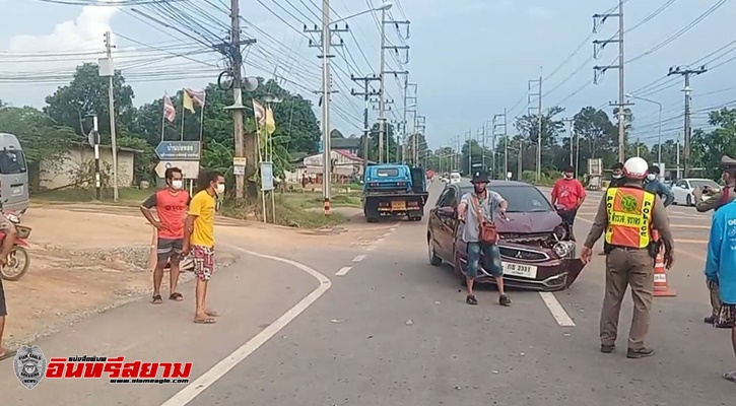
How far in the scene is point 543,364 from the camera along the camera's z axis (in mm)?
7180

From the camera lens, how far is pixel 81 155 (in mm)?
42375

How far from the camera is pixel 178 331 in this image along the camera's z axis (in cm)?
879

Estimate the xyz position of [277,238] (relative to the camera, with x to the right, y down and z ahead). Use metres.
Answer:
(-2.47, 0.96, 22.08)

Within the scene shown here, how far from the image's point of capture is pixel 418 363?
7230 mm

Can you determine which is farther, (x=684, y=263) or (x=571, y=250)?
(x=684, y=263)

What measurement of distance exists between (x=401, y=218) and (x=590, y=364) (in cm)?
2400

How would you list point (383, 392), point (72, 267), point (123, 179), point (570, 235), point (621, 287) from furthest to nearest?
point (123, 179) > point (72, 267) > point (570, 235) > point (621, 287) > point (383, 392)

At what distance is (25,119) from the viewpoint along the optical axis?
125 ft

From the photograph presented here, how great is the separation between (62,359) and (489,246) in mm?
5509

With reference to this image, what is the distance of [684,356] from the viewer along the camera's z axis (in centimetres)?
750

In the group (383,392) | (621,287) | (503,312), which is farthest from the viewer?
(503,312)

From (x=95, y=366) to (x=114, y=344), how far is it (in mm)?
903

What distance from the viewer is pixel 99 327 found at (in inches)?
355

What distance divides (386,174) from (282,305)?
819 inches

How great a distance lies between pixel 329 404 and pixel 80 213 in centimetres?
2260

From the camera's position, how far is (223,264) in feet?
51.4

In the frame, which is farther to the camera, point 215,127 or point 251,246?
point 215,127

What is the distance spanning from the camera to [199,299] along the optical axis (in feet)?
30.7

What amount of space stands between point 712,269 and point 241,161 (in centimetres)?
2174

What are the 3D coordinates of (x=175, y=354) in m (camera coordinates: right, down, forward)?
(-1.83, 1.44, 7.65)

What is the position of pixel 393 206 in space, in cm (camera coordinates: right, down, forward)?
(91, 13, 2886)

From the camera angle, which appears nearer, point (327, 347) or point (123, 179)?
point (327, 347)
